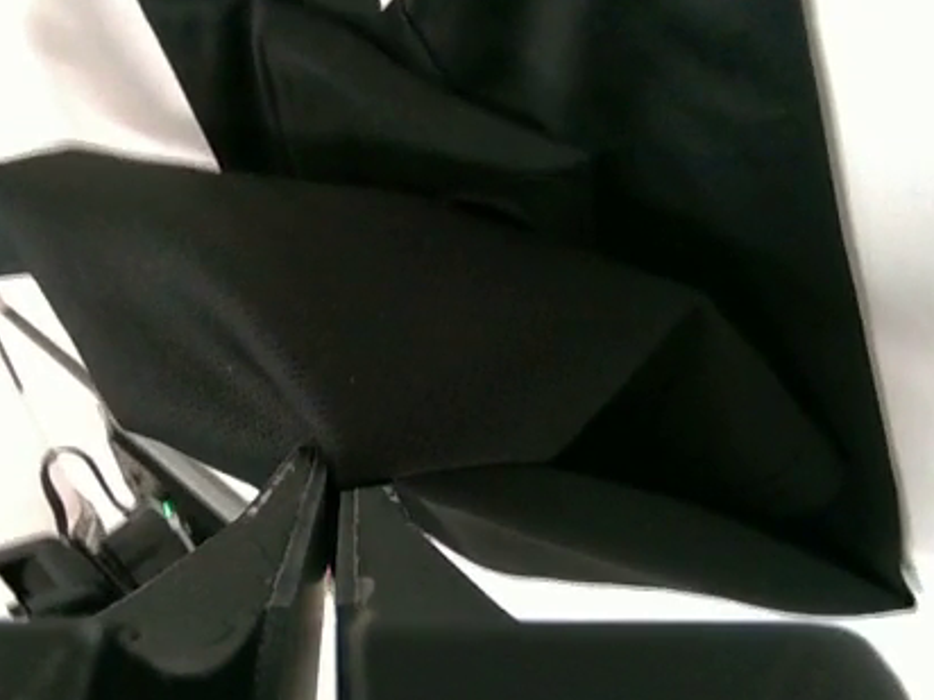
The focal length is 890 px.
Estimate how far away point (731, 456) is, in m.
0.21
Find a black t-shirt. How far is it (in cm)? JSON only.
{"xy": [529, 28], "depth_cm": 20.9}
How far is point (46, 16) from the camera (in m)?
0.41
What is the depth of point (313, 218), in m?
0.20
